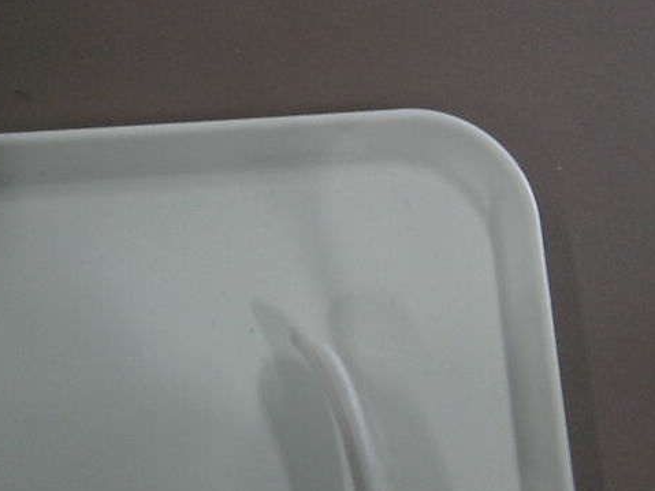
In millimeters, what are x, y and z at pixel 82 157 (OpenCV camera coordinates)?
(-66, -23, 170)

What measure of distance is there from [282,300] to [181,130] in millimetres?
53

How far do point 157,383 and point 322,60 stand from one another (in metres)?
0.102

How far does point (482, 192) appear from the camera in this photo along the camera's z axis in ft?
0.586

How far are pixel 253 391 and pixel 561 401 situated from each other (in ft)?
0.269

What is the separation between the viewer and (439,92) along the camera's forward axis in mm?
186

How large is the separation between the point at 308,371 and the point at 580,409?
0.077 meters

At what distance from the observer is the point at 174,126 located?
16.7 cm

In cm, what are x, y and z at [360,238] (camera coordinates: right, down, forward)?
(0.9, -0.2, 17.9)

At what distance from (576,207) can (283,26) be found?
101 mm

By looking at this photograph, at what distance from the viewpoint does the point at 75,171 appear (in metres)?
0.174

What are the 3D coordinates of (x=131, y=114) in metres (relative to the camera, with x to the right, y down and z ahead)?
(-0.056, -0.037, 0.180)

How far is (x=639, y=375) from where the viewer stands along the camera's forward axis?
0.180 meters

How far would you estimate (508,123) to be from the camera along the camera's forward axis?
187 mm

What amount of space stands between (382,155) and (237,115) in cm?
4.3

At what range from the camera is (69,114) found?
179mm

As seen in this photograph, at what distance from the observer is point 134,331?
0.172 metres

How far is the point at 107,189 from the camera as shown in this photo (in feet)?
0.578
